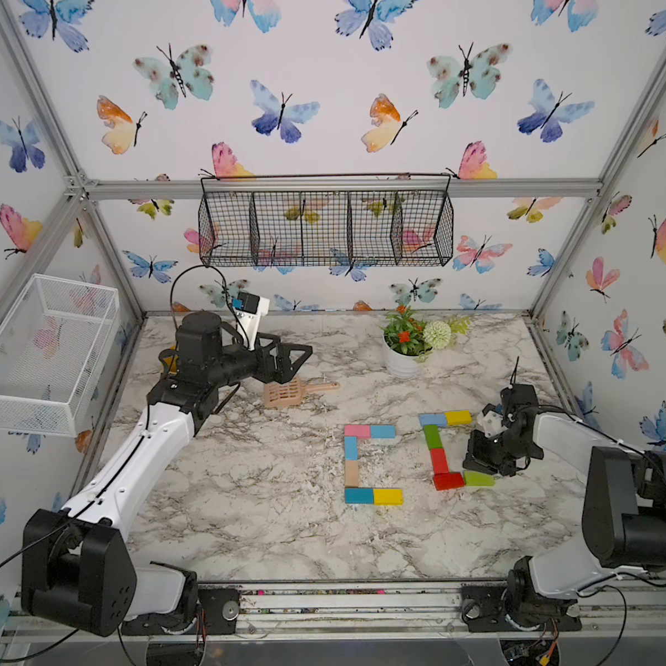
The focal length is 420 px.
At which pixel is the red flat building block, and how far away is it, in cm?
(440, 464), 93.6 cm
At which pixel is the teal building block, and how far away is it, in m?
(357, 495), 0.890 m
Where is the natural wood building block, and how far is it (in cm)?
(352, 468), 92.1 cm
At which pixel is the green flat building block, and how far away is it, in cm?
(433, 437), 98.8 cm
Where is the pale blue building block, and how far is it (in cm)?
(427, 419), 100.4 cm
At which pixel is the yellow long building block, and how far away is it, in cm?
(463, 417), 99.5 cm
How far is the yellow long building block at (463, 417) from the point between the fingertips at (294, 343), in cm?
48.0
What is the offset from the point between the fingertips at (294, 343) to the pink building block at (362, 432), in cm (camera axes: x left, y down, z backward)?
-14.7, 20.2, -20.6
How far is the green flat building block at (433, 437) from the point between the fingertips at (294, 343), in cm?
43.9
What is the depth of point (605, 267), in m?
0.989
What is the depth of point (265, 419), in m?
1.010
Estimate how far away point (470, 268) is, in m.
1.160
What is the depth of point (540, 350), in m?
1.179
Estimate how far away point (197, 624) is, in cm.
73.5
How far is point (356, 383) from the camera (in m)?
1.082
